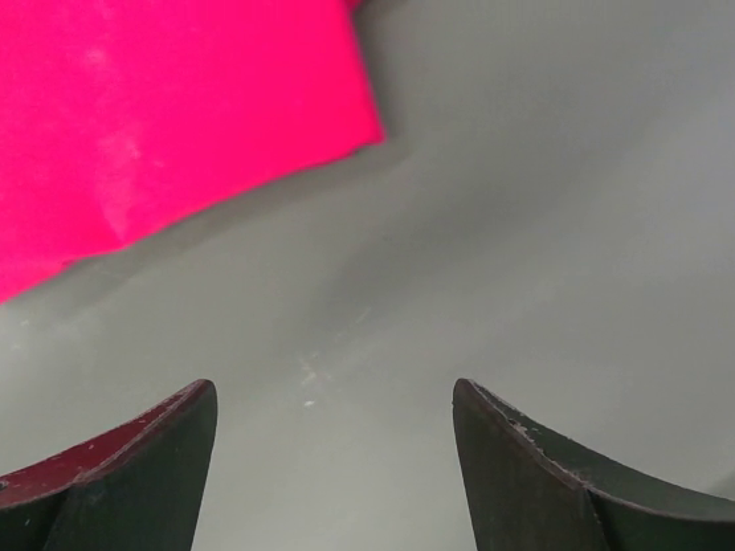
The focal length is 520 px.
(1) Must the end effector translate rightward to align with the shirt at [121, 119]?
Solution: No.
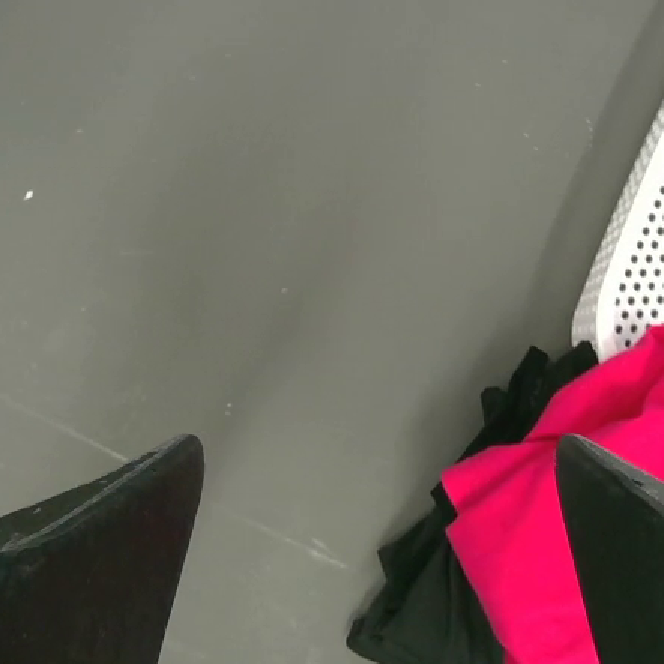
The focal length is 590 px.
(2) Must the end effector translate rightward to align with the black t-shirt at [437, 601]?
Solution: Yes.
